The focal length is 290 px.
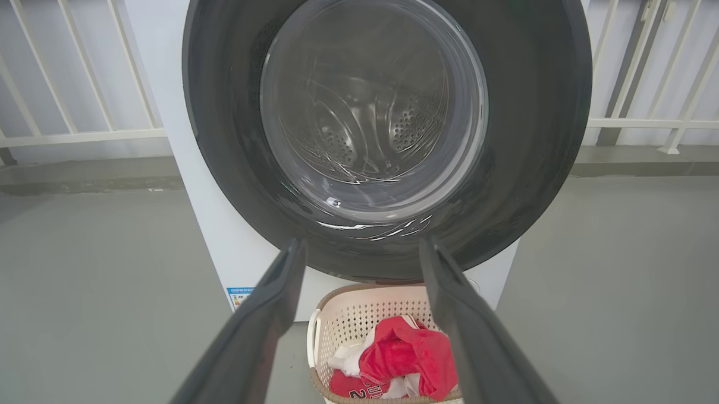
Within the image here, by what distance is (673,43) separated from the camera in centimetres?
128.8

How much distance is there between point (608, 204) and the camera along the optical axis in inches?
44.89

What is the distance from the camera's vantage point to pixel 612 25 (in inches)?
51.21

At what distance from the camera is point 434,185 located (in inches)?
19.64

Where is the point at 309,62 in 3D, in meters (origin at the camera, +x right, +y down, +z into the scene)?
(-0.071, -0.202, 0.433)

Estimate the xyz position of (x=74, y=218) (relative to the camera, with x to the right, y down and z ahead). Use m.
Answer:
(-1.190, 0.068, 1.173)

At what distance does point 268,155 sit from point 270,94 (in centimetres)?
9.0

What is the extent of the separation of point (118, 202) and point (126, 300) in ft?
2.46

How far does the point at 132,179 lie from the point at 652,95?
261.5 centimetres

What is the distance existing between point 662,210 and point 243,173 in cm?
153.9

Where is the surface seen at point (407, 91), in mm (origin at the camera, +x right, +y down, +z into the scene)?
(77, -171, 459)

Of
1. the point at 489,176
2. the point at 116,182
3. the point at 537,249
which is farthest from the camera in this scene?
the point at 116,182

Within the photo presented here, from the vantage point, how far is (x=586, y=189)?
4.140ft

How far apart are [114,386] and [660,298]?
130.4 cm

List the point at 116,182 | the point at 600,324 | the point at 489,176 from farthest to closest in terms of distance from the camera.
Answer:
the point at 116,182
the point at 600,324
the point at 489,176

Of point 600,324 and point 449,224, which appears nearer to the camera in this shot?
point 449,224

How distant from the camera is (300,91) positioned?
454 millimetres

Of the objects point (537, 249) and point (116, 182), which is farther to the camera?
point (116, 182)

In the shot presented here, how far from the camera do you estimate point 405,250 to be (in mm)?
500

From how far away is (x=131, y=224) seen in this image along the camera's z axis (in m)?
1.10

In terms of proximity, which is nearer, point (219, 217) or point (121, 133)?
point (219, 217)

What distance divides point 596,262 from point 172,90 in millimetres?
1122

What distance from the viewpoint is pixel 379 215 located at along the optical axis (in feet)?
1.66
